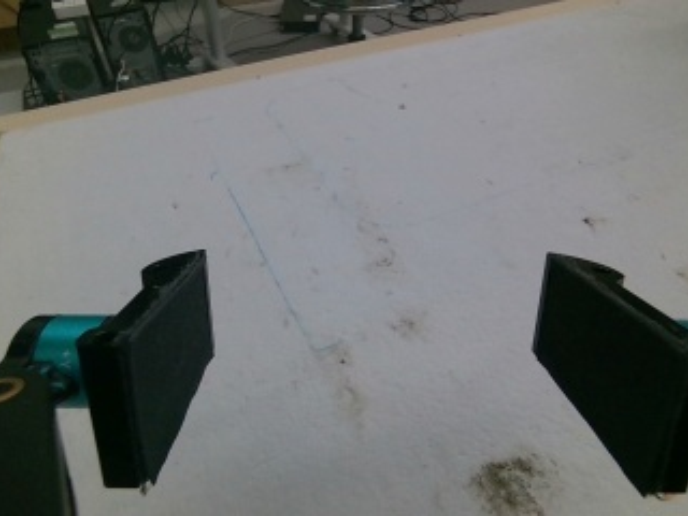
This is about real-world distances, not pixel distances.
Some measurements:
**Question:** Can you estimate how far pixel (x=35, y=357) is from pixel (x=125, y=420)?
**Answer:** 2.0 centimeters

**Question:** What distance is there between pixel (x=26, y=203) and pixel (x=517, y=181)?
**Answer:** 29.8 centimeters

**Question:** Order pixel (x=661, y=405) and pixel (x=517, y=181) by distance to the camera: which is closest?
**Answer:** pixel (x=661, y=405)

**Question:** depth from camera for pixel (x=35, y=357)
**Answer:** 7.2 centimeters

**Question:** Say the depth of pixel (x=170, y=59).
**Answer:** 182.6 centimeters

